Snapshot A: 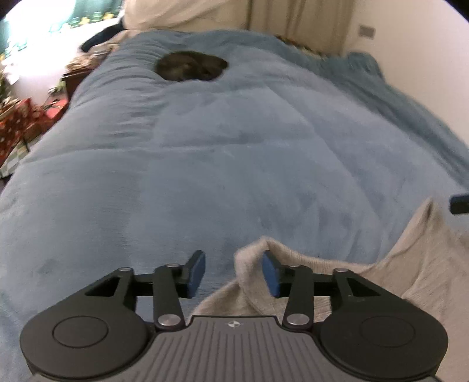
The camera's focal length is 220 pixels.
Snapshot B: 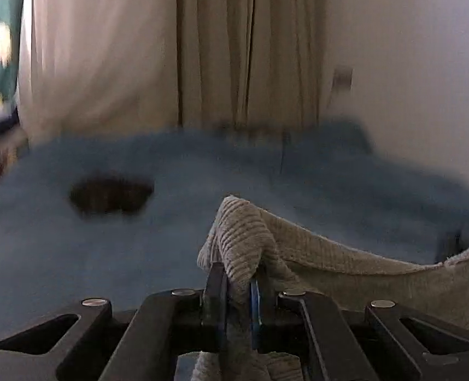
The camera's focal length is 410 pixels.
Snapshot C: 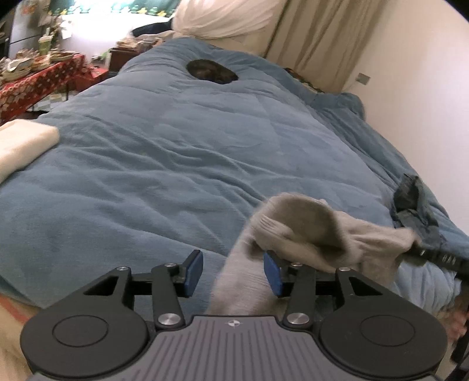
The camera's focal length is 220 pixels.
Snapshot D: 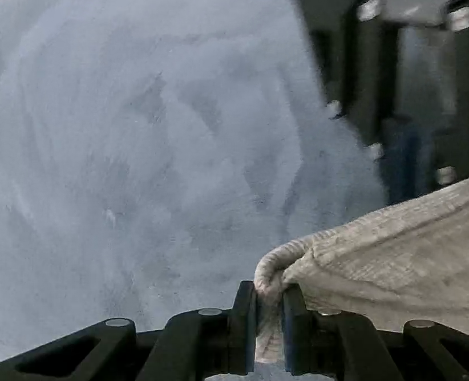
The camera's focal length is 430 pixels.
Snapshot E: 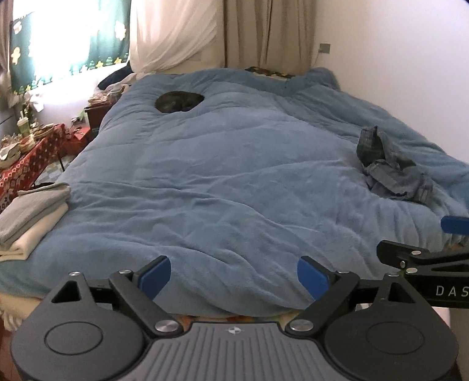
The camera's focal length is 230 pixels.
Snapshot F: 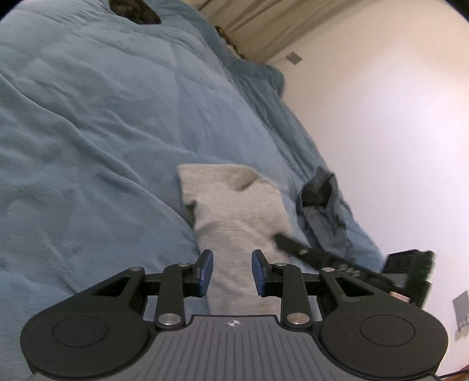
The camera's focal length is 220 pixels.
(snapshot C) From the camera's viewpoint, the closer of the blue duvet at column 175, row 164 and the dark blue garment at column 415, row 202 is the blue duvet.
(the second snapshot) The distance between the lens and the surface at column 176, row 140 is 1759mm.
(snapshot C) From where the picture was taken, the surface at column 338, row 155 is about 553mm away.
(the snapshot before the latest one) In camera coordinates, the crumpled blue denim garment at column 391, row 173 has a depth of 515mm.
